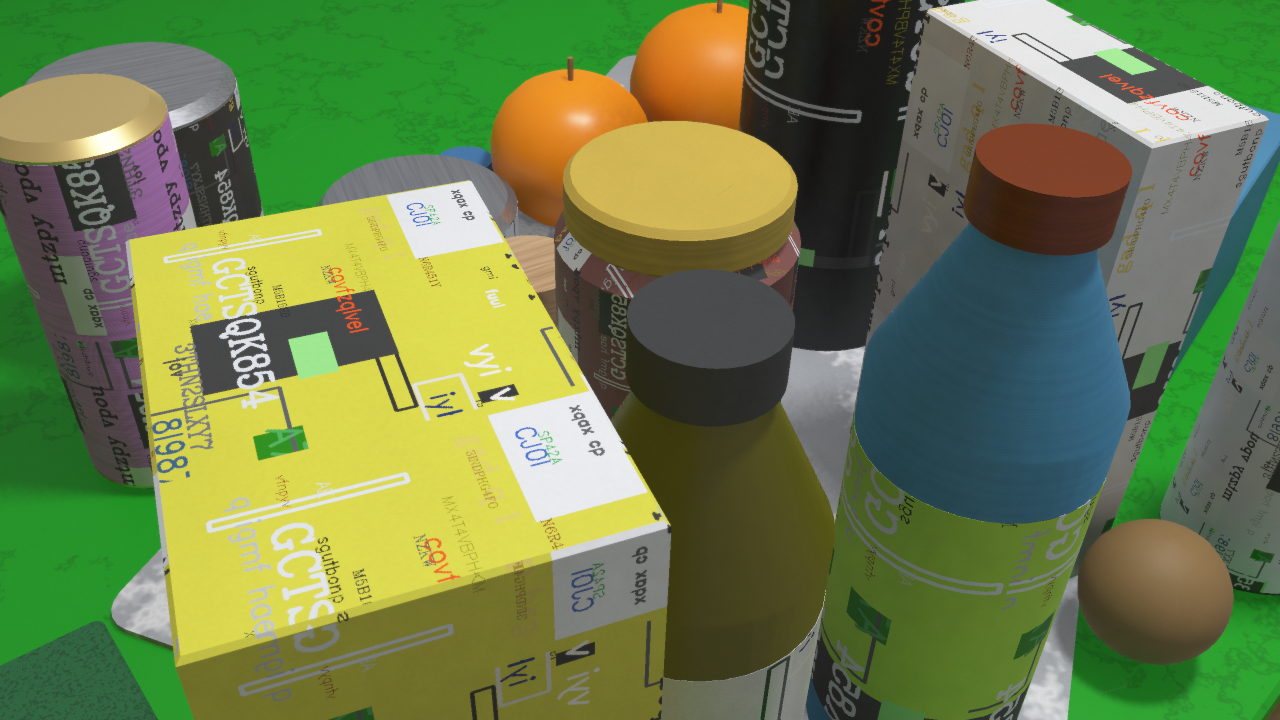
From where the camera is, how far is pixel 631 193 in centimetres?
31.3

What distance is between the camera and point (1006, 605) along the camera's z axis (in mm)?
271

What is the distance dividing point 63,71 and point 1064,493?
364 mm

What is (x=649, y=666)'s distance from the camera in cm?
17.7

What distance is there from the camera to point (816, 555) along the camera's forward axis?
229 mm

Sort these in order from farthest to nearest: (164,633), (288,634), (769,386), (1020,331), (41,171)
1. (164,633)
2. (41,171)
3. (1020,331)
4. (769,386)
5. (288,634)

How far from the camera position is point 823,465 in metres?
0.424

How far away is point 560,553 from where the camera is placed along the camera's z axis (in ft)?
0.509

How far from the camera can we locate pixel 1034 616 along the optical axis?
27.9cm

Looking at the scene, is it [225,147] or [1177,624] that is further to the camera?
[225,147]

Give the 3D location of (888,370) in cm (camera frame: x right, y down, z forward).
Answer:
(5.4, 0.2, 25.8)

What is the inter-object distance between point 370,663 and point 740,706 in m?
0.105

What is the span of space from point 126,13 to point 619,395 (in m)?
0.563

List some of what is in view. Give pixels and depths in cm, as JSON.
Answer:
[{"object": "can", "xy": [74, 233], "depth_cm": 34.2}, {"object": "ball", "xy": [1155, 591], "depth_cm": 33.3}]

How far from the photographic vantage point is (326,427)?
0.173m

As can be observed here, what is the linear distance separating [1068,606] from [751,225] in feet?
0.563

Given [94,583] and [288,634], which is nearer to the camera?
[288,634]

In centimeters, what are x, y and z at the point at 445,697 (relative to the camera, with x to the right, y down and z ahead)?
(-2.7, 4.7, 16.3)
